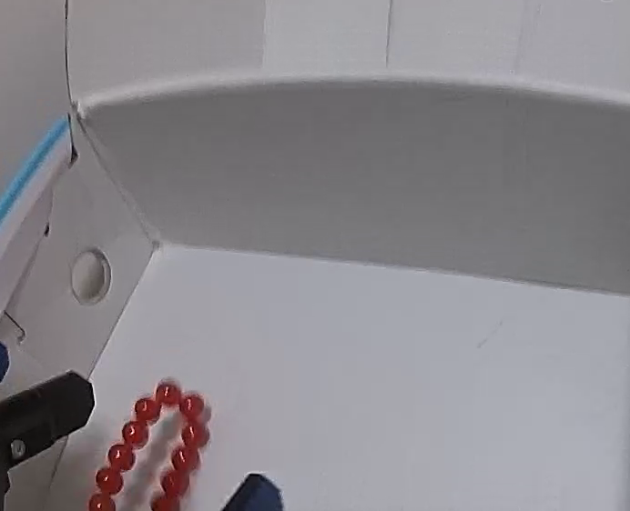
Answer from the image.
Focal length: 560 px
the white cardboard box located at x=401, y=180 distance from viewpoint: 260 millimeters
